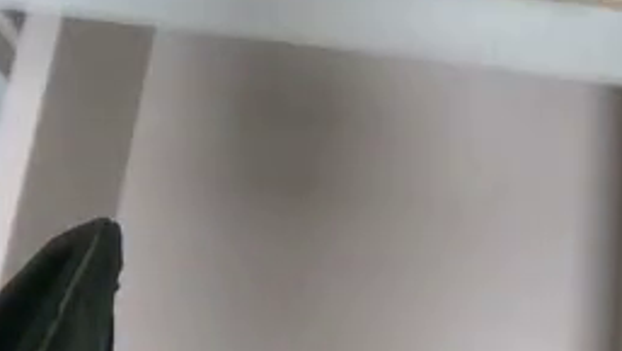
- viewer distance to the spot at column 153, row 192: 19.6 inches
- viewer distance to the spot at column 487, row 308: 18.8 inches
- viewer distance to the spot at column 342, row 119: 19.8 inches
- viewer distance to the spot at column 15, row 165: 13.9 inches
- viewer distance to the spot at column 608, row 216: 18.9 inches
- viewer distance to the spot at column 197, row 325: 19.2 inches
